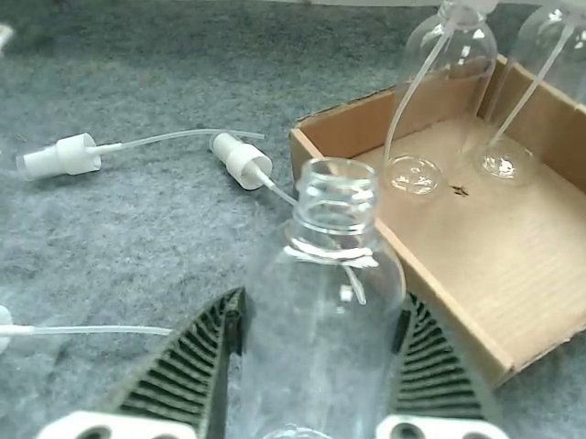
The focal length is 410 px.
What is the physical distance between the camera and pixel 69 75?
327 mm

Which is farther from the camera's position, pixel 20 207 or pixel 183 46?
pixel 183 46

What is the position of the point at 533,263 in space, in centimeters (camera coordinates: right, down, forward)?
(12.1, 2.3, 21.8)

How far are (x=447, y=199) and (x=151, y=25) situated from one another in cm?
30.6

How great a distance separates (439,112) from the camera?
0.659 ft

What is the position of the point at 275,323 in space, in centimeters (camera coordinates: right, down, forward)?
(-0.8, 2.8, 11.0)

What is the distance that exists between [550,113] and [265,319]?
195mm

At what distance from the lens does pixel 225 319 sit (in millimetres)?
111

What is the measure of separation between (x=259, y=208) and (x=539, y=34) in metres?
0.166

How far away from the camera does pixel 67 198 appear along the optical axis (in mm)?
247

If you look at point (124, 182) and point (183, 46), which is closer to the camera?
point (124, 182)

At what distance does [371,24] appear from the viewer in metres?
0.376

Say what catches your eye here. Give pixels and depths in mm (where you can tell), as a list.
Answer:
- cardboard box (513,242): 226 mm
- clear bottle (323,284)

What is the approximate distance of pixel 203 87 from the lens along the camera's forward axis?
12.49 inches

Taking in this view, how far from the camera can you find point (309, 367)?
0.110 metres

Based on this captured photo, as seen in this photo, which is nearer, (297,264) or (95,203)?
(297,264)

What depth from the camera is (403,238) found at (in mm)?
227

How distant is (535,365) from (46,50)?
0.417 metres
